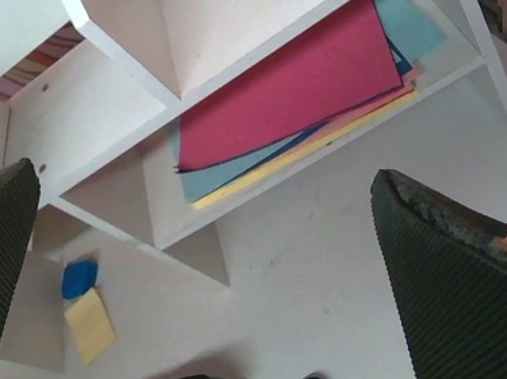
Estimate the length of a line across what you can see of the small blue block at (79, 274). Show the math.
Real size ≈ 4.4 cm
Edge pixels: (79, 261), (79, 297)
Size in pixels = 297 − 261 = 36 px
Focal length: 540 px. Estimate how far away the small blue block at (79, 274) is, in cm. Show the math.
Depth = focal length × real size / size in pixels = 540 × 4.4 / 36 = 66.0 cm
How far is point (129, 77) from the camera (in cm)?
41.0
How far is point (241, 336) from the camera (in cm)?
52.4
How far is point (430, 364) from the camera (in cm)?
11.2
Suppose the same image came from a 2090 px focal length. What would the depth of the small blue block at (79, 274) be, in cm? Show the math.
Depth = focal length × real size / size in pixels = 2090 × 4.4 / 36 = 255.4 cm
